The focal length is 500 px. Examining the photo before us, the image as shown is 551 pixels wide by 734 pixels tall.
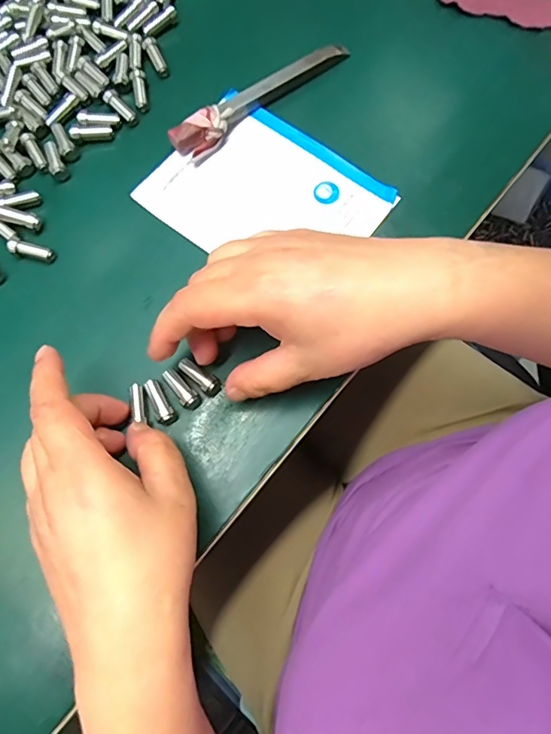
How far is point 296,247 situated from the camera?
0.234 meters

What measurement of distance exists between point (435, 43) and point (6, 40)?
1.038 ft

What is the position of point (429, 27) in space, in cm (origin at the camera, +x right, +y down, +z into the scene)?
(11.6, -25.6, 37.9)

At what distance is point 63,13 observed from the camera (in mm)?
364

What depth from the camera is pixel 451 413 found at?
0.420 meters

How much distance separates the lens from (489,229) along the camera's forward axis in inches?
44.04

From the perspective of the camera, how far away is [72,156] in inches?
13.27

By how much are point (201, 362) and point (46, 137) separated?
19.9 cm

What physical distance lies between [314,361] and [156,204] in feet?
0.544

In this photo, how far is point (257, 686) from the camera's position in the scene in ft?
1.344

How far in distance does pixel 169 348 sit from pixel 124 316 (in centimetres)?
6.8

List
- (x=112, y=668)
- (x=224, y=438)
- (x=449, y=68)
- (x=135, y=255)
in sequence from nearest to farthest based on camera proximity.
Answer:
(x=112, y=668) → (x=224, y=438) → (x=135, y=255) → (x=449, y=68)

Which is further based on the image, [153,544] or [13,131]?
[13,131]

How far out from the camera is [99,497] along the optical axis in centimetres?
21.5

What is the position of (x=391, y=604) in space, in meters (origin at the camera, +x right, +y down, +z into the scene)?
(0.051, 0.104, 0.220)

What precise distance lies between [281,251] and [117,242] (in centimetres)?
14.3

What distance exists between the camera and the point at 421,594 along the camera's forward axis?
0.215 metres

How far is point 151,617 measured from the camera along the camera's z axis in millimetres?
205

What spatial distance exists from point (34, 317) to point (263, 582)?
26.6cm

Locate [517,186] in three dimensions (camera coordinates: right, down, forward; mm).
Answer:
(523, -391, 1087)

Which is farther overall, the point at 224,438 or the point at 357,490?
the point at 357,490

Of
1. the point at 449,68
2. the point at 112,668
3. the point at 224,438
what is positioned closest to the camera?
the point at 112,668

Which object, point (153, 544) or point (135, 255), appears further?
point (135, 255)
